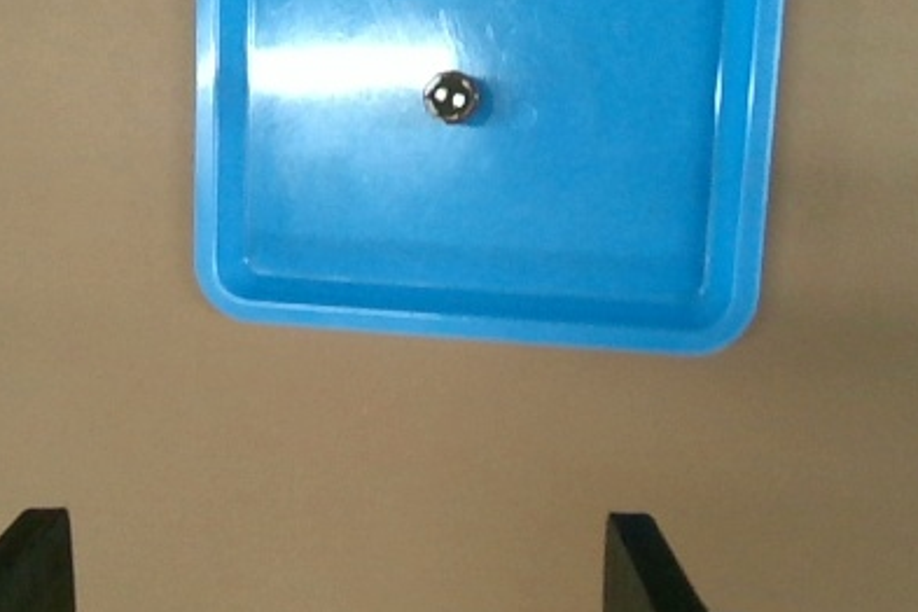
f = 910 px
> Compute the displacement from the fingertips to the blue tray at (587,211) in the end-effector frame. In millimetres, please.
right by 125 mm, up by 34 mm, forward by 386 mm
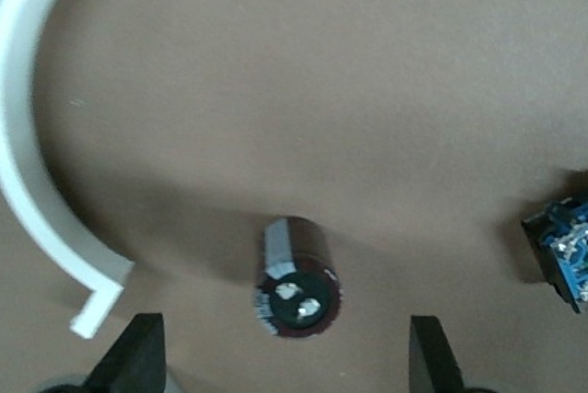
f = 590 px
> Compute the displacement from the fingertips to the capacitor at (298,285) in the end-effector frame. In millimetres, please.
right by 2 mm, up by 12 mm, forward by 31 mm
